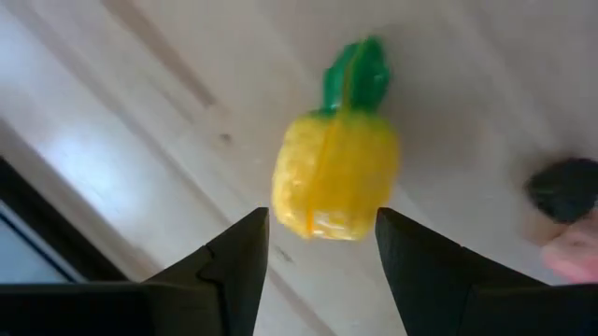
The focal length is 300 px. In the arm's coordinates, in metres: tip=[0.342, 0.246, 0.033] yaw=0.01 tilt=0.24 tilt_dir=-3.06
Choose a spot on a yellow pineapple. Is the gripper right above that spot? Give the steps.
Yellow pineapple: at (337, 173)
Going straight down, the gripper lands at: (329, 222)
Offset right in the picture ≈ 0.002 m
Offset up in the picture ≈ 0.019 m
Picture right, in the arm's axes = (cos(yaw), sin(yaw)) = (cos(0.01), sin(0.01)) = (1.000, 0.010)
Picture up, in the arm's axes = (-sin(yaw), cos(yaw)) = (-0.010, 1.000)
Move = offset right × picture right + offset up × picture up = 0.002 × (1.000, 0.010) + 0.019 × (-0.010, 1.000) = (0.002, 0.019) m
Goal = tip + move = (0.342, 0.246) + (0.002, 0.019) = (0.344, 0.265) m
Length of the move = √(0.002² + 0.019²) = 0.019 m
Lined up (within 0.02 m)? 0.019 < 0.02, so yes
